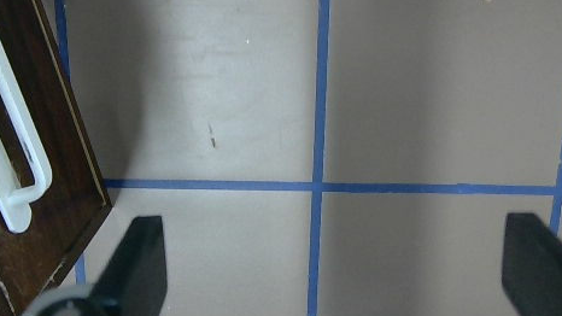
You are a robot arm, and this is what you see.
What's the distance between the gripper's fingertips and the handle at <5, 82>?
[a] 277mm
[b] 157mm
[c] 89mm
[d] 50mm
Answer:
[a] 277mm
